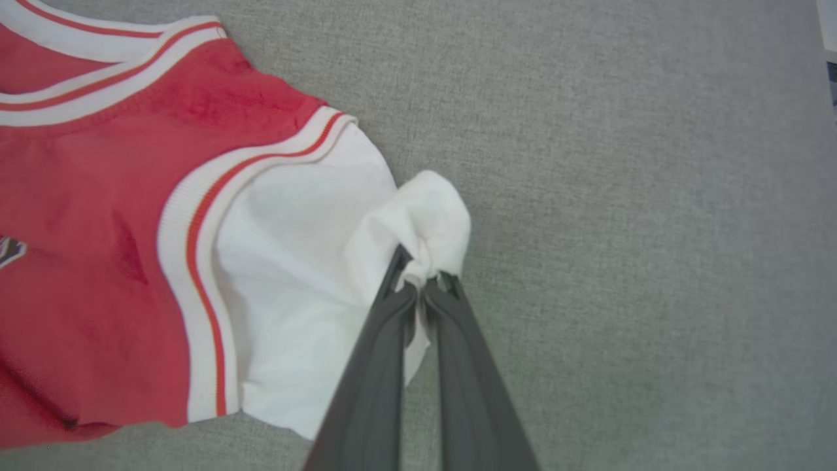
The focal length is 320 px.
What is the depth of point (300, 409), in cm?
12.2
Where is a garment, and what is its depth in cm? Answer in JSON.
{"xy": [233, 318], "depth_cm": 12.2}
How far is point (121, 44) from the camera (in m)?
0.143
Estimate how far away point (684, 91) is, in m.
0.156
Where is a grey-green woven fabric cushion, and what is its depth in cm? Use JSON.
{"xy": [620, 122], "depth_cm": 15.1}
